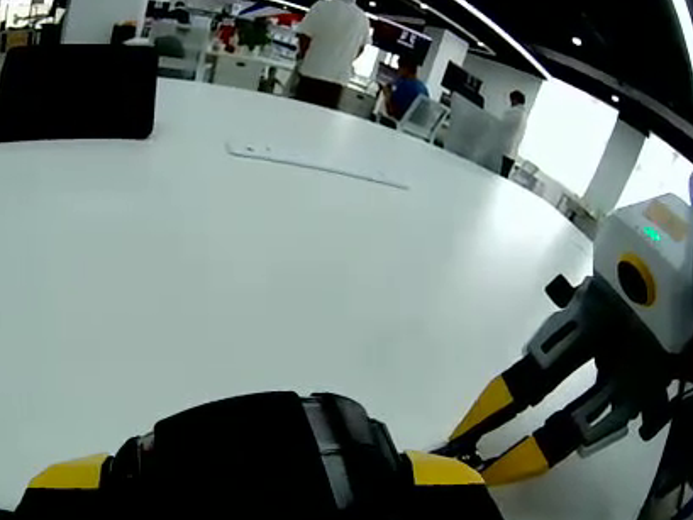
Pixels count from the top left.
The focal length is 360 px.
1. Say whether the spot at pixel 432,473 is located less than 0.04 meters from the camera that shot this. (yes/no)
No
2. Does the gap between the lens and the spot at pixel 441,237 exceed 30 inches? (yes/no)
No
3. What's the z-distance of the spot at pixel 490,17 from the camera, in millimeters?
4328 millimeters
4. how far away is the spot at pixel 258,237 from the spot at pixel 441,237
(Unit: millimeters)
252 millimeters
